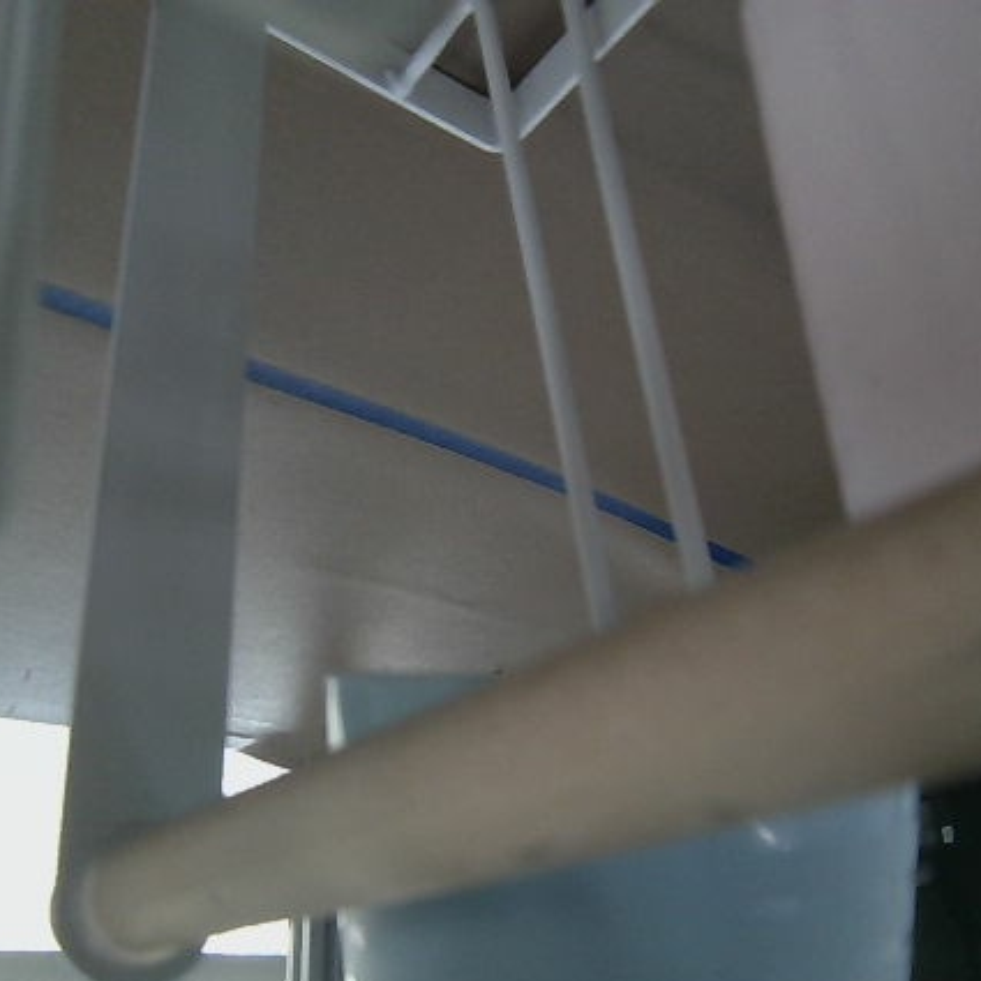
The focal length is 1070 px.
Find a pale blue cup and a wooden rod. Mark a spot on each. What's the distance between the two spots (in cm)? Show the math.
Pale blue cup: at (622, 926), depth ~ 10.3 cm
Wooden rod: at (705, 742), depth ~ 6.1 cm
Offset in the image plane ~ 2.5 cm
Depth offset = 10.3 - 6.1 = 4.2 cm
Straight-line distance = sqrt(offset in the image plane**2 + depth offset**2) = sqrt(2.5**2 + 4.2**2) = 4.9 cm
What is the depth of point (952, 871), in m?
0.522
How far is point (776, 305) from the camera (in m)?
0.301
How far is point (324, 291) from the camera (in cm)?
28.7
